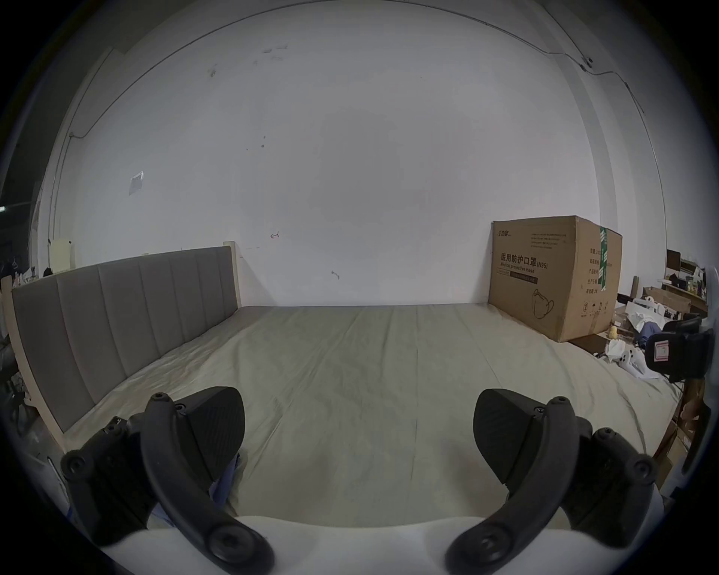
<question>Quick one: depth of the spot at pixel (x=396, y=470)?</question>
<answer>Around 9.8 inches.</answer>
<question>Which is at a greater distance from the camera, the spot at pixel (x=271, y=177) or the spot at pixel (x=378, y=418)?</question>
<answer>My answer is the spot at pixel (x=271, y=177).</answer>
<question>Depth of the spot at pixel (x=313, y=258) from the viewer?</question>
<answer>Somewhere near 43.9 inches.</answer>
<question>Distance, the spot at pixel (x=313, y=258) to the spot at pixel (x=234, y=312)?</question>
<answer>It comes to 21.0 inches.</answer>
